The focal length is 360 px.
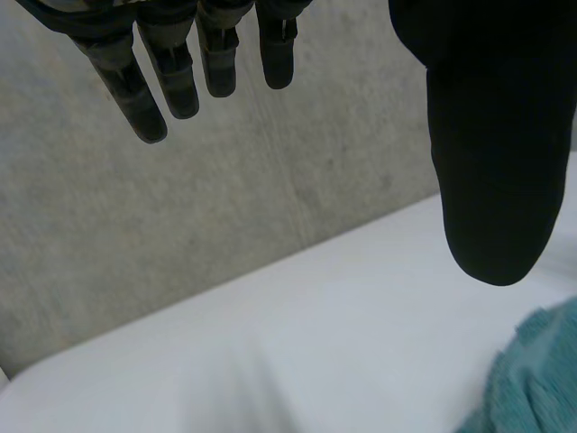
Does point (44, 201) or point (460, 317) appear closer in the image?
point (460, 317)

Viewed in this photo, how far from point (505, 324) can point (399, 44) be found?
1.888 feet

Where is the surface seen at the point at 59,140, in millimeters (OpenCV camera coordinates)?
(-363, -126, 555)

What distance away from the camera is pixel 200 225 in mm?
648

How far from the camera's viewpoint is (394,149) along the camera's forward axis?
2.458 feet

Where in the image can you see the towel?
[536,380]

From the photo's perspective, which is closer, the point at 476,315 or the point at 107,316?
the point at 476,315

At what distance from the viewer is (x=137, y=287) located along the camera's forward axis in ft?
2.075

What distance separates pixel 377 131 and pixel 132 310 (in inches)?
23.10

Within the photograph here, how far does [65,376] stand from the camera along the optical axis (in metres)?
0.528

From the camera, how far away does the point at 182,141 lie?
24.13 inches

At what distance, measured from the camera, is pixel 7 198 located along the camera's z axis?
54.8cm

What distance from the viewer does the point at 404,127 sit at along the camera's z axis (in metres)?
0.747

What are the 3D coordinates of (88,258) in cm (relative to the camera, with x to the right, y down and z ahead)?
(-34.2, 6.6, 60.0)

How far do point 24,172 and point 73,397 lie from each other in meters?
0.345

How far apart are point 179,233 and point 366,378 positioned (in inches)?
16.48

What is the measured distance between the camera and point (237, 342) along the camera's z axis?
477 millimetres
